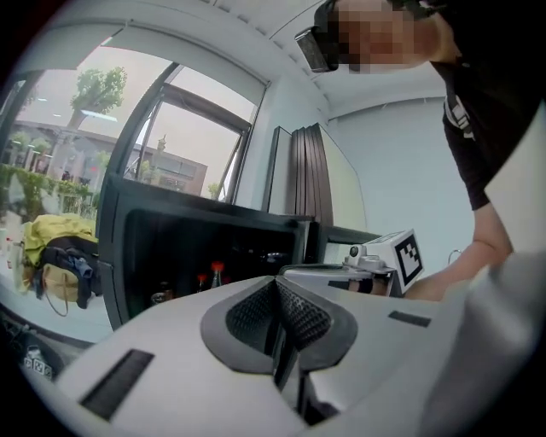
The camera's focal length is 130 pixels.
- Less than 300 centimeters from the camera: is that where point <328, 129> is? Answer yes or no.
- Yes
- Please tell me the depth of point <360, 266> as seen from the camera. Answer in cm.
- About 15.2 centimeters
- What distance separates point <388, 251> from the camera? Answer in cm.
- About 12.7 centimeters
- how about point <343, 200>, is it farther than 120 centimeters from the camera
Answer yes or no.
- No
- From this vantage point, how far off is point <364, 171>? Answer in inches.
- About 49.6 inches
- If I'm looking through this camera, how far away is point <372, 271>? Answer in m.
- About 0.131 meters
